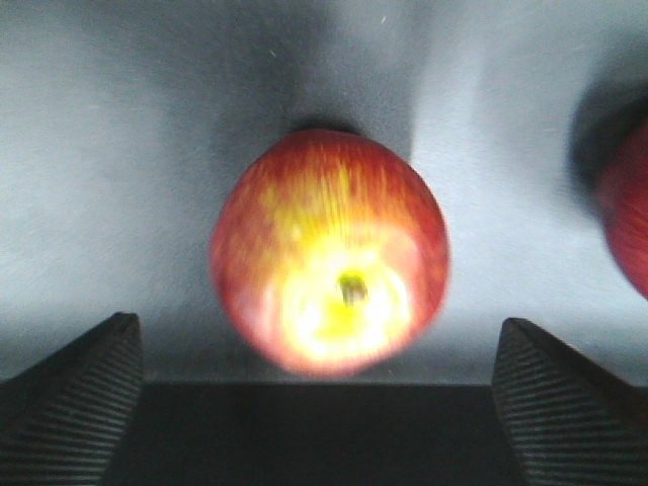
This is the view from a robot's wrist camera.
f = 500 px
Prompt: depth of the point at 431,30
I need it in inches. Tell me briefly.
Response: The camera is separated from the point at 431,30 by 6.9 inches.

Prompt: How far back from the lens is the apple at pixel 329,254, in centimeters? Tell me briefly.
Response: The depth of the apple at pixel 329,254 is 12.8 centimeters.

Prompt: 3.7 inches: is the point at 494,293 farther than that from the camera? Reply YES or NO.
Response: YES

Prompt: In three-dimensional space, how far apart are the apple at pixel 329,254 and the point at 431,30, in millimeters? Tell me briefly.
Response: The distance separating the apple at pixel 329,254 and the point at 431,30 is roughly 96 millimeters.

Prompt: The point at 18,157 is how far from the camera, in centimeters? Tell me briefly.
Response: The point at 18,157 has a depth from the camera of 19.8 centimeters.

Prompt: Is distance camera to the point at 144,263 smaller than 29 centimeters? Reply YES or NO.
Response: YES

